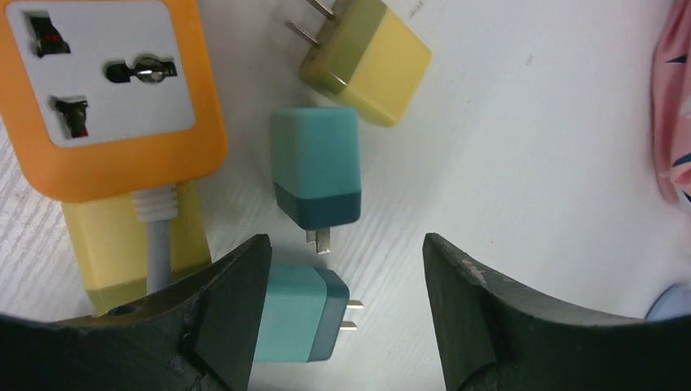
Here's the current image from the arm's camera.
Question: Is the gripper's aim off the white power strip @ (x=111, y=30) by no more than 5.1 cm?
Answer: No

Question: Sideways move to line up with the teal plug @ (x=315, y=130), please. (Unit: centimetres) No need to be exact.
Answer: 1 cm to the left

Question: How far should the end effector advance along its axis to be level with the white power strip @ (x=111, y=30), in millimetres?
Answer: About 6 mm

